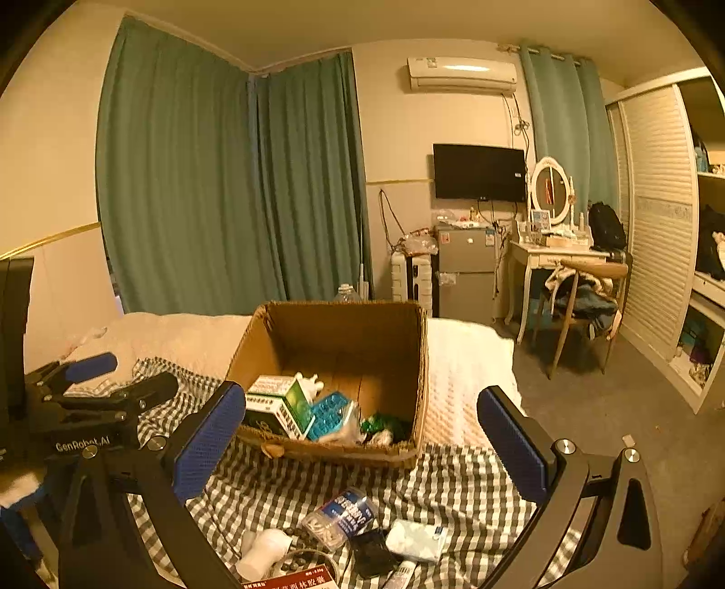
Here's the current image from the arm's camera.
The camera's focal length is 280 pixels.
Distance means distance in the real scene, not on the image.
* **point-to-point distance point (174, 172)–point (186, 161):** 0.14 m.
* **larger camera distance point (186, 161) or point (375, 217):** Point (375, 217).
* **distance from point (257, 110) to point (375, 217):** 1.48 m.
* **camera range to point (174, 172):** 1.20 m.
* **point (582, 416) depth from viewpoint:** 1.02 m.
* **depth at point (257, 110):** 1.92 m.
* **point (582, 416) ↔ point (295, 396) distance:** 1.45 m.
